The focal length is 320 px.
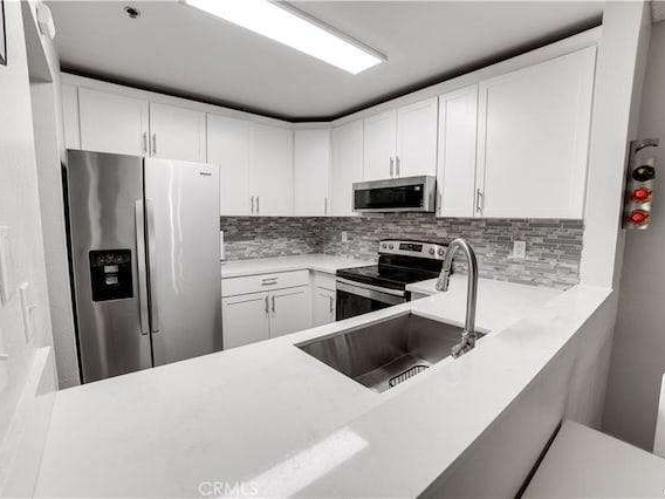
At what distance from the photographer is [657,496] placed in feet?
3.13

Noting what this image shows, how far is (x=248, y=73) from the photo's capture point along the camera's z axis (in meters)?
2.30

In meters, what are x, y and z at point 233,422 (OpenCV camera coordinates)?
(-0.23, 0.41, 0.76)

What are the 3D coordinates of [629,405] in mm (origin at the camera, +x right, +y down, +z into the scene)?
(1723, 910, 1935)

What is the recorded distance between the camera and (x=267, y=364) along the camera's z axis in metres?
1.05

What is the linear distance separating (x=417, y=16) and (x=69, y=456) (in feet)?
7.10

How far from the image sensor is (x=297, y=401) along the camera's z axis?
852mm

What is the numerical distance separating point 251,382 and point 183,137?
2.34 metres

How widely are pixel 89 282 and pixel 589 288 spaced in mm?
2724

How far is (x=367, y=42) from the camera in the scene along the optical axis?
1.93m

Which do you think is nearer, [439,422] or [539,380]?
[439,422]

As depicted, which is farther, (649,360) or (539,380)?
(649,360)

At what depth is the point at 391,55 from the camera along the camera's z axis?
2.09 meters

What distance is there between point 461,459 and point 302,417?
398 mm

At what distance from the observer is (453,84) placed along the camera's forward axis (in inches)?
90.4

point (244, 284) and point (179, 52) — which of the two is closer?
point (179, 52)

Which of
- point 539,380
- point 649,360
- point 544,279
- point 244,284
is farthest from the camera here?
point 244,284

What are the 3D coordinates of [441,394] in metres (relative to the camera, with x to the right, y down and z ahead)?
(0.23, 0.30, 0.68)

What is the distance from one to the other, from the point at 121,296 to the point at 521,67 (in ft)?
9.08

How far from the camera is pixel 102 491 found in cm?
56

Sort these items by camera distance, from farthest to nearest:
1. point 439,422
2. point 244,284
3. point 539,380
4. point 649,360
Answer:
point 244,284, point 649,360, point 539,380, point 439,422

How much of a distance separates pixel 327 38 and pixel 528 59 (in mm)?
1193

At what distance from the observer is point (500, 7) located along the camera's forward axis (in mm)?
1639
